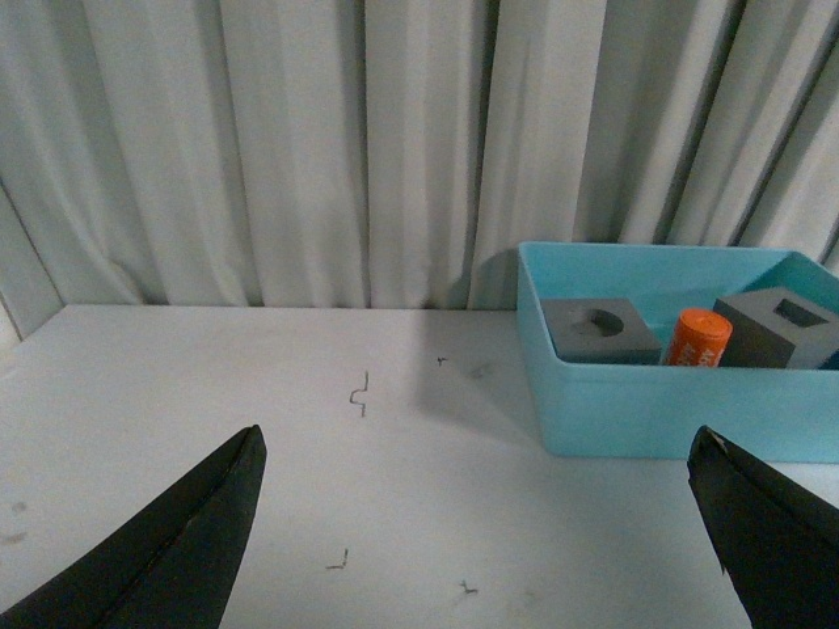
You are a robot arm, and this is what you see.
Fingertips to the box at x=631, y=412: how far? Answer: 0.353 m
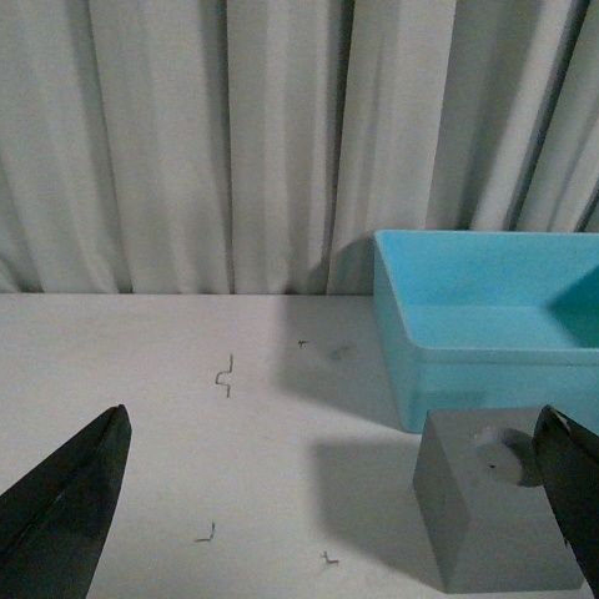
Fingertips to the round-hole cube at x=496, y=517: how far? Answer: 0.234 m
